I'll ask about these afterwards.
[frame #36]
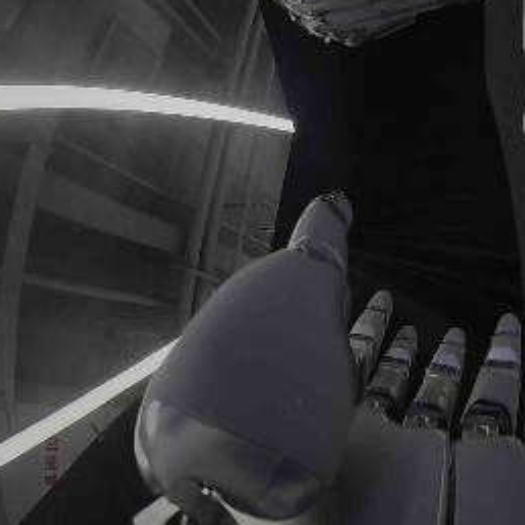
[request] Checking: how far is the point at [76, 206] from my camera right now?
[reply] ~5.7 ft
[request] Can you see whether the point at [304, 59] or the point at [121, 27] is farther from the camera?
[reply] the point at [121, 27]
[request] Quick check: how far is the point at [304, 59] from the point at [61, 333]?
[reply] ~8.5 ft
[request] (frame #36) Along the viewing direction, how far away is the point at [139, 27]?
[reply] ~7.1 ft
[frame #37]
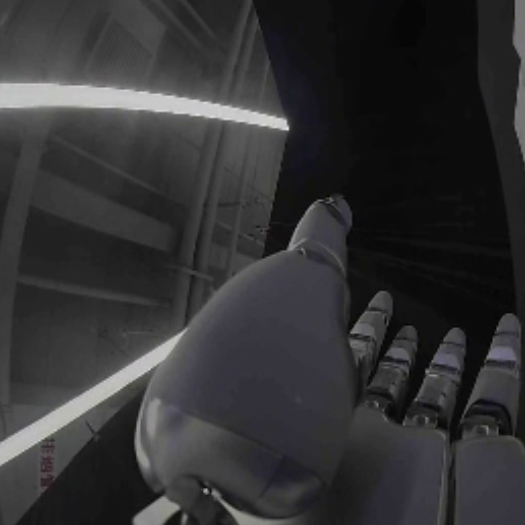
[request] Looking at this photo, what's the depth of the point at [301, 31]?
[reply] ~4.3 ft
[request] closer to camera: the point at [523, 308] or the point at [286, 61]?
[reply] the point at [523, 308]
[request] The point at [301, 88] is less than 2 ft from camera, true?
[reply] no
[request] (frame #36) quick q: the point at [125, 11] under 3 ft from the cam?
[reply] no
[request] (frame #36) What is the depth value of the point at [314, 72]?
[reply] ~4.8 ft
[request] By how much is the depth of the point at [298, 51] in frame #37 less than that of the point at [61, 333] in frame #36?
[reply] 2.2 ft
